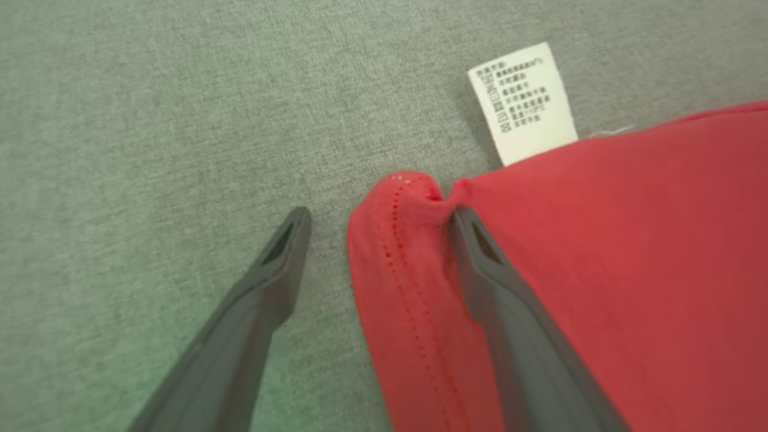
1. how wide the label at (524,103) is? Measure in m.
0.028 m.
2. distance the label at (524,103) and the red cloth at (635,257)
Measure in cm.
5.6 cm.
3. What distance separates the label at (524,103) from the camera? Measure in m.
0.106 m.
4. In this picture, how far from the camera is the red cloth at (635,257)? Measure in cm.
9.9 cm.
